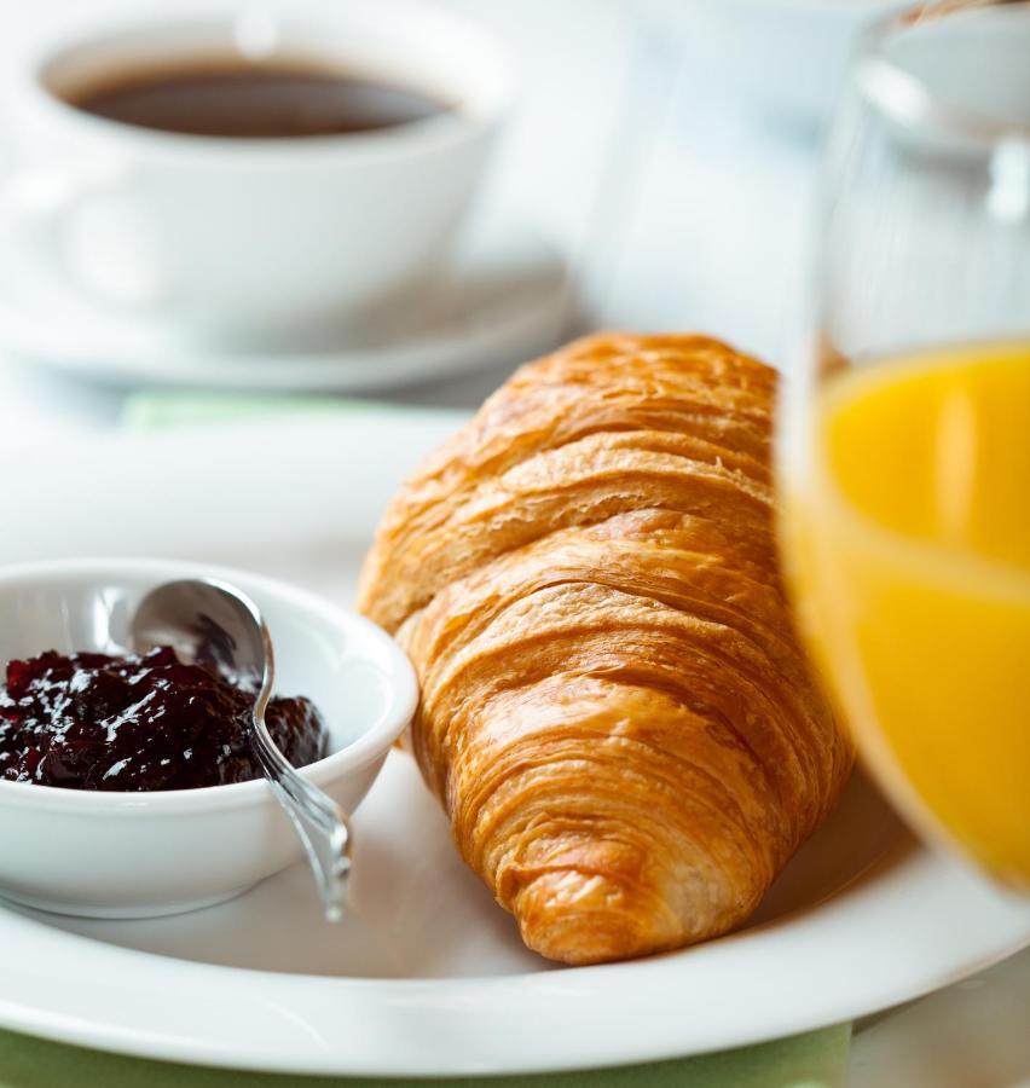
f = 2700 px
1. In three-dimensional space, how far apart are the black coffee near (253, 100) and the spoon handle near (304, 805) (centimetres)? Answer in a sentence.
I'd say 33.2 cm.
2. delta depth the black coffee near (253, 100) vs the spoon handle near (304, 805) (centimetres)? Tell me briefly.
Close to 29.4 cm.
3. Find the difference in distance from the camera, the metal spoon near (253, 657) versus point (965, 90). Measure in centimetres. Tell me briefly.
Approximately 10.0 cm.
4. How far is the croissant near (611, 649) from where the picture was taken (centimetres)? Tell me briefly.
40.7 cm from the camera.
